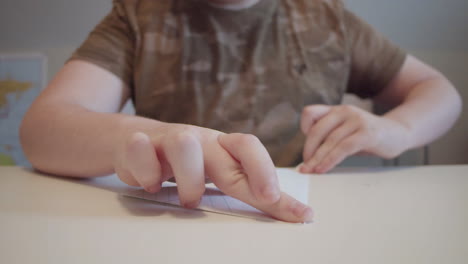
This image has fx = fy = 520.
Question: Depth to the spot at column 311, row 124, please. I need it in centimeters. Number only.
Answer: 58.5

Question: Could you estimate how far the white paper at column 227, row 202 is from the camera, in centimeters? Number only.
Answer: 40.8

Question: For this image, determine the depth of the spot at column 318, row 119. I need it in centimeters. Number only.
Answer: 58.6

